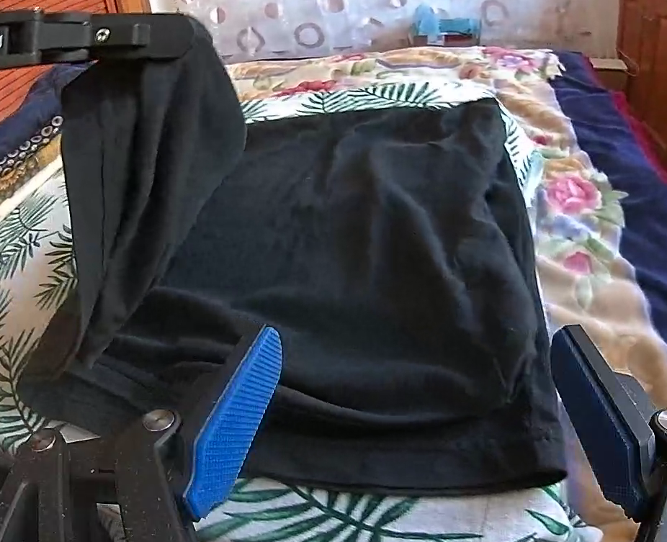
Prompt: please estimate depth for the floral bedspread at column 578, row 201
A rough figure will do. Tell me briefly.
Response: The floral bedspread at column 578, row 201 has a depth from the camera of 27 inches.

Prompt: What's the depth to pixel column 255, row 386? A rough figure will do. Tell me briefly.
Response: From where the picture was taken, pixel column 255, row 386 is about 4 inches away.

Prompt: Depth reading at pixel column 408, row 240? A rough figure will do. Tell me briefly.
Response: Pixel column 408, row 240 appears at a camera distance of 10 inches.

Prompt: Find a black garment. Give the pixel, then the depth in inches.
Response: column 377, row 258, 10 inches

